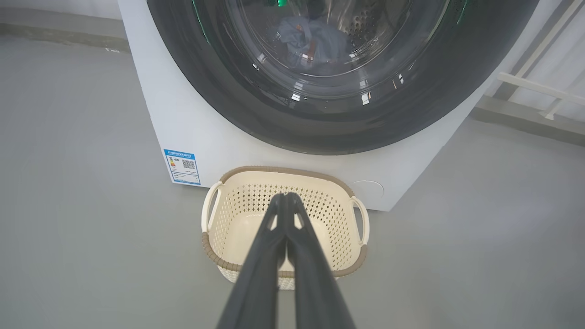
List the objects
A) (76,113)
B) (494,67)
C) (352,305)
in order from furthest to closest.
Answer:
(76,113), (352,305), (494,67)

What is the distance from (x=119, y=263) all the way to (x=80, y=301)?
76 mm

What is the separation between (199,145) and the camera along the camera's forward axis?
1.476 feet

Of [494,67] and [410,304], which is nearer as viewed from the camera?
[494,67]

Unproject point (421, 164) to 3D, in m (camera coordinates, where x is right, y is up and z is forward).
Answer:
(0.267, -0.015, 0.470)

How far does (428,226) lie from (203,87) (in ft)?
2.012

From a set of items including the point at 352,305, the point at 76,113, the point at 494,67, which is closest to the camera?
the point at 494,67

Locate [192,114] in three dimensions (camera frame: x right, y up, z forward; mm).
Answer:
(-184, 78, 401)

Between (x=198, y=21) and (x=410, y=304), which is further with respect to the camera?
(x=410, y=304)

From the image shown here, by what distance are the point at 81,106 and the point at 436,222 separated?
1108mm

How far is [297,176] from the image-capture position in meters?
0.482

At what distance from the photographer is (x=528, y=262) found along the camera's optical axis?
0.533 metres

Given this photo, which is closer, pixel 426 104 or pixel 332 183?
pixel 426 104

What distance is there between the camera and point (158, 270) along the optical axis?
1.325 feet

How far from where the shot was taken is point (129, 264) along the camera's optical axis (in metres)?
0.403

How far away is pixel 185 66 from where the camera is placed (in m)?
0.317

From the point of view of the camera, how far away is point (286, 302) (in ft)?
1.298

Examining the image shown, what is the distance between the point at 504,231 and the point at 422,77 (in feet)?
1.931

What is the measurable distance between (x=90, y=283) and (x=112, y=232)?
10.0 cm

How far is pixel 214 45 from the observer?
311 mm

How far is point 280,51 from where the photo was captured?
398mm

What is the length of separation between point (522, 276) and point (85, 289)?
911 millimetres

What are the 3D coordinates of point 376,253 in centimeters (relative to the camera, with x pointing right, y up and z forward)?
(18.4, -21.5, 50.0)
